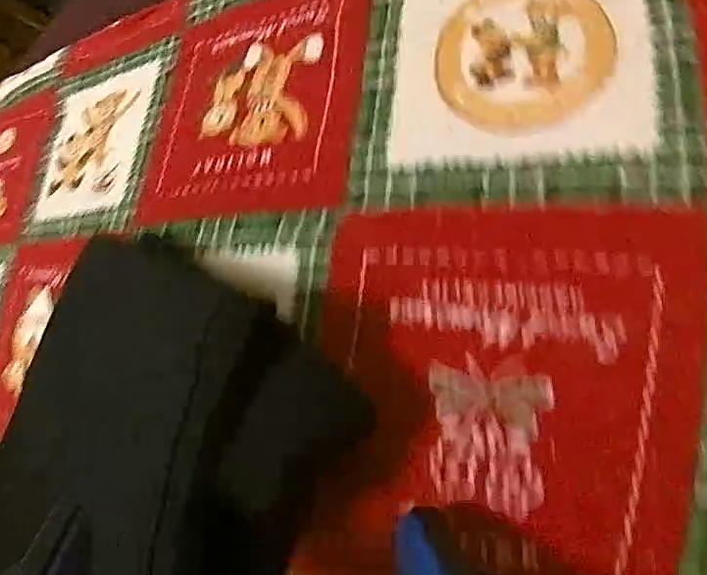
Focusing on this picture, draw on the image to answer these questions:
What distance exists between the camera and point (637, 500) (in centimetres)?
10.4

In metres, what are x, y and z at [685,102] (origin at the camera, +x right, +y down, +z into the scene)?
(0.080, -0.045, 0.123)

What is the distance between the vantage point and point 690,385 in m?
0.106

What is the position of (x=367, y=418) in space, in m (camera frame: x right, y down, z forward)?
(0.003, 0.030, 0.136)

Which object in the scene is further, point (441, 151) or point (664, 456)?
point (441, 151)

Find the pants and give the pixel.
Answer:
[137,431]

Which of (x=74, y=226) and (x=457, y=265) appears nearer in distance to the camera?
(x=457, y=265)

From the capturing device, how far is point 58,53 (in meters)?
0.310

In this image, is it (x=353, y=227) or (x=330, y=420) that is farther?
(x=353, y=227)

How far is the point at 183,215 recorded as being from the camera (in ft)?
0.667

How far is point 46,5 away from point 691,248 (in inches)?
79.89

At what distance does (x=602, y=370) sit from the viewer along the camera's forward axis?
11.7 cm

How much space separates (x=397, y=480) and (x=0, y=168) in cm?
30.6

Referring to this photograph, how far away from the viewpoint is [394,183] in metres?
0.160

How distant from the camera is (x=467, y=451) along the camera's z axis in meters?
0.126

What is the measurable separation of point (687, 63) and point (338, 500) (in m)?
0.138

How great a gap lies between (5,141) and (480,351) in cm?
31.9

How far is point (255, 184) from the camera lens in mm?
188
